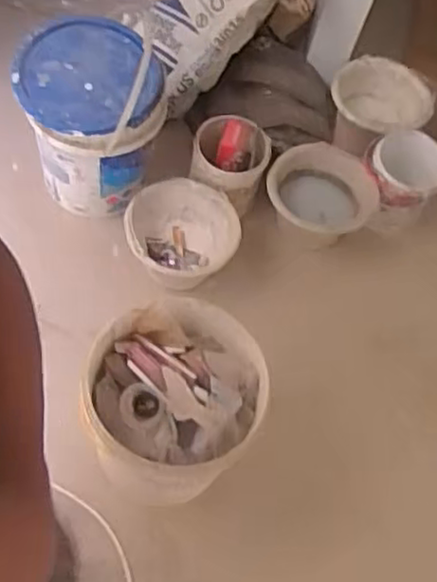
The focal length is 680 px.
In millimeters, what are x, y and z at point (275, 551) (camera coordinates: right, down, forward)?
(115, 526, 1360)

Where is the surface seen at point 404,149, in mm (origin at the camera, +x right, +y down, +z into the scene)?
(420, -321, 1567)

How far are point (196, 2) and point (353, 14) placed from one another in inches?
14.46

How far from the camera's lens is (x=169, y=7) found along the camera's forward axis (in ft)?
5.13

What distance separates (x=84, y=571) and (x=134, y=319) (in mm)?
496

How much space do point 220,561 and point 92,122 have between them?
2.880 ft

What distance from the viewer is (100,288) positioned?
159.6 centimetres

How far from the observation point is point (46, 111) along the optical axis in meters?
1.29

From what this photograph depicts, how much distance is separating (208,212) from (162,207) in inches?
4.04

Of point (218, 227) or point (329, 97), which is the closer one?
point (218, 227)

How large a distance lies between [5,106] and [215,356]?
2.676 feet

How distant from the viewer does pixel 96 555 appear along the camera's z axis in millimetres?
1260

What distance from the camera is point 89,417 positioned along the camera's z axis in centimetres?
103.8

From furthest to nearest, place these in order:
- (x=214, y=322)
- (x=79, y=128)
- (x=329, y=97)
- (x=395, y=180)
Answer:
(x=329, y=97), (x=395, y=180), (x=79, y=128), (x=214, y=322)

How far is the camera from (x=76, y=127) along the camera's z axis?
128.2 cm

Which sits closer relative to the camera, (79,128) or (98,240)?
(79,128)

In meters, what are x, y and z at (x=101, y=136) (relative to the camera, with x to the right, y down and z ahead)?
(-0.222, -0.292, 1.289)

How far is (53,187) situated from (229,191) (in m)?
0.40

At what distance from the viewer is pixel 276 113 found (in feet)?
5.58

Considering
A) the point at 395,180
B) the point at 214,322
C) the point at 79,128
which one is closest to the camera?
the point at 214,322

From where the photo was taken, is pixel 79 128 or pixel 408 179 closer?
pixel 79 128

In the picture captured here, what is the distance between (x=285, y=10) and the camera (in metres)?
1.85

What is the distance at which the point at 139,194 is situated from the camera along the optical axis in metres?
1.48
